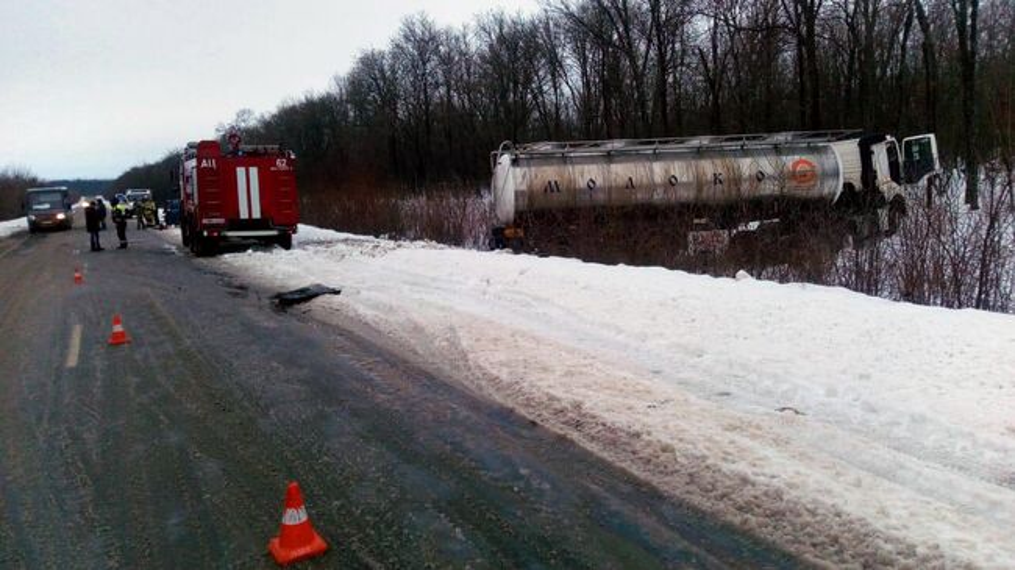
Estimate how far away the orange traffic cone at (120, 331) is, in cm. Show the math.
Edge pixels: (119, 314), (115, 345)
Real span ≈ 37.8 cm
Span in the image = √((119 − 115)² + (345 − 314)²) = 31 px
Focal length ≈ 770 px
Distance = focal length × real span / span in the image = 770 × 37.8 / 31 = 938.9 cm
